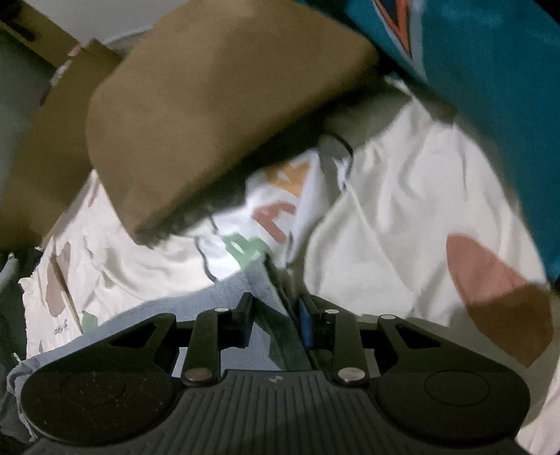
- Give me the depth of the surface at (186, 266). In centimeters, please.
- 21.7 cm.
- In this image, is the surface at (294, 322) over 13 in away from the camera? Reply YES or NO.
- NO.
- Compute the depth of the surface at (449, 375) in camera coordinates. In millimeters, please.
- 49 mm.
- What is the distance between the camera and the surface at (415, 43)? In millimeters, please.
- 85 mm.
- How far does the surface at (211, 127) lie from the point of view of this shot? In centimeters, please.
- 17.3 cm.
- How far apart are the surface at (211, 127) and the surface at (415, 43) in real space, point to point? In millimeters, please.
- 147 mm.
